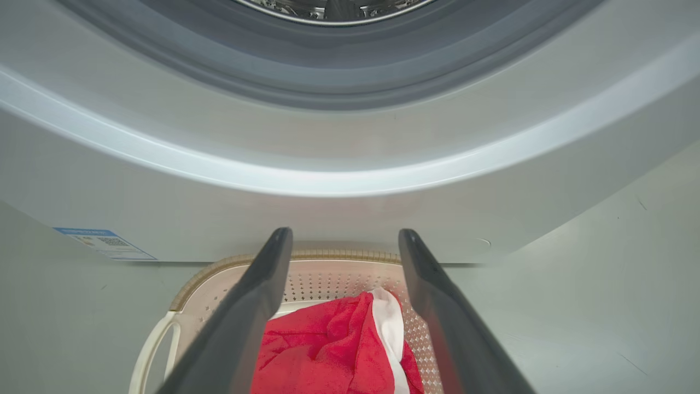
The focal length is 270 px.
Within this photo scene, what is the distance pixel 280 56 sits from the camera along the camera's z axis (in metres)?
0.168

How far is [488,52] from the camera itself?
16.3cm

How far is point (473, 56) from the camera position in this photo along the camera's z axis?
167 millimetres

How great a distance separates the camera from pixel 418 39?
15.8cm

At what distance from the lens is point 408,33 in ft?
0.508

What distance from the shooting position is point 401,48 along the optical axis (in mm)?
164

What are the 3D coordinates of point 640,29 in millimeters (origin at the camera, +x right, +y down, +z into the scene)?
(165, -104, 139)

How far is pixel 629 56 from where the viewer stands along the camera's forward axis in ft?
0.490

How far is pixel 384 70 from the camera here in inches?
6.91

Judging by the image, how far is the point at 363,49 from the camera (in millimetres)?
164
